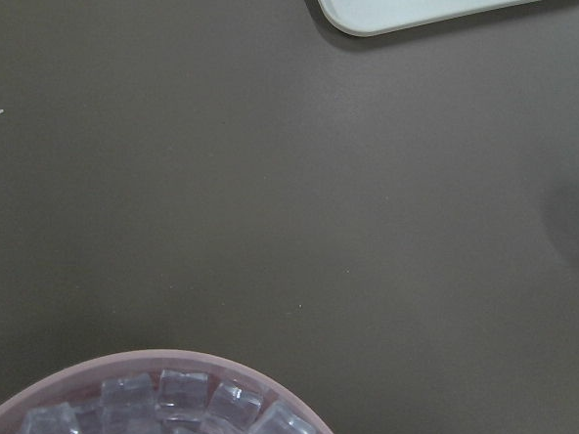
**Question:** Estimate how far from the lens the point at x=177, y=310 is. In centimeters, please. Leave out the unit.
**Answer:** 30.0

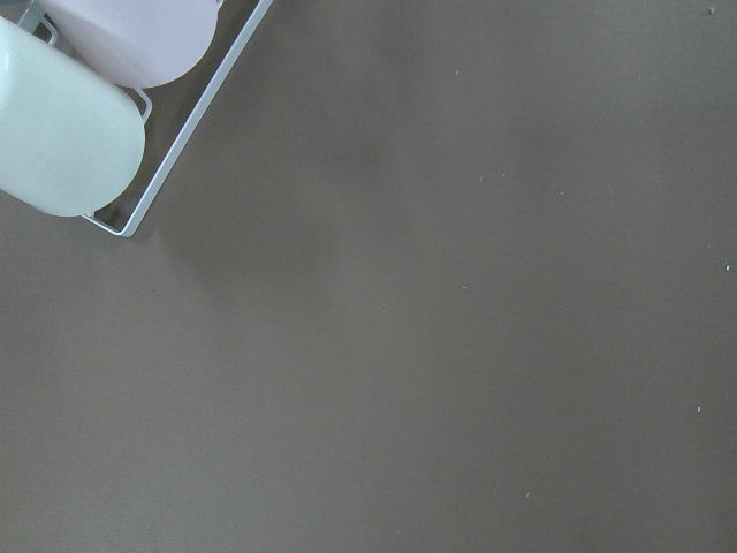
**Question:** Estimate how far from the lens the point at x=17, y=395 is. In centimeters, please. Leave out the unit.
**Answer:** 35.3

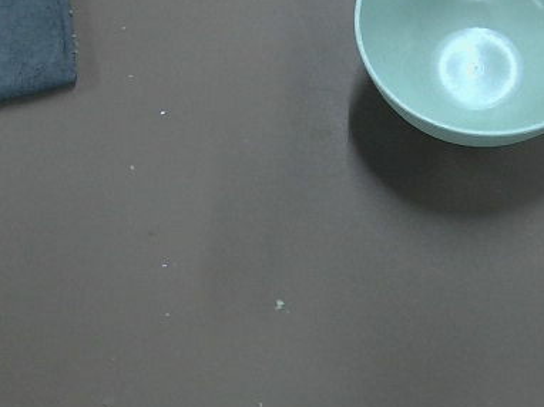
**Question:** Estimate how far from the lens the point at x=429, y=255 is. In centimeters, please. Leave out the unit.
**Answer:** 34.8

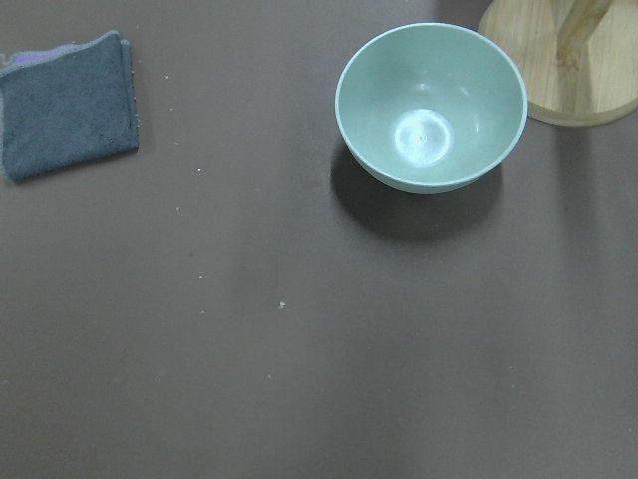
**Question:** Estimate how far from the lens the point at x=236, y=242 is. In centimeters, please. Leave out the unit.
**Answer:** 37.0

